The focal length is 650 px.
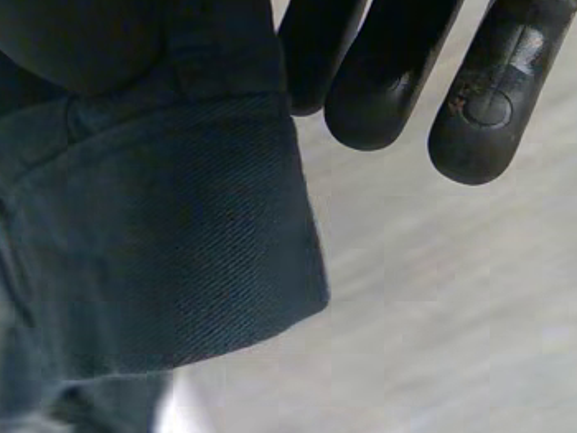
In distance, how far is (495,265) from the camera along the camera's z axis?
0.54 metres

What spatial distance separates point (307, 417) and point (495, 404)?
0.15 metres

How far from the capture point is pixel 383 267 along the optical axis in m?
0.57

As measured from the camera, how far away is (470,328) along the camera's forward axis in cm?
53.9

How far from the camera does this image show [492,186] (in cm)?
54.9

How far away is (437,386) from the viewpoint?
0.54 m

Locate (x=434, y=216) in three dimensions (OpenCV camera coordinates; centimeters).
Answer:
(12.4, -0.1, 56.0)

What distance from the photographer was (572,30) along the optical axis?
547mm

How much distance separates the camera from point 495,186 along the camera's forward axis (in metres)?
0.55

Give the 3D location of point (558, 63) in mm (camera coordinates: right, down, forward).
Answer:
(229, -130, 547)

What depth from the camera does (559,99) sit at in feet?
1.78

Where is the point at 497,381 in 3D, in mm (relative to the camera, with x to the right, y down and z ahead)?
(164, 129, 527)

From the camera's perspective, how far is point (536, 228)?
0.53 meters
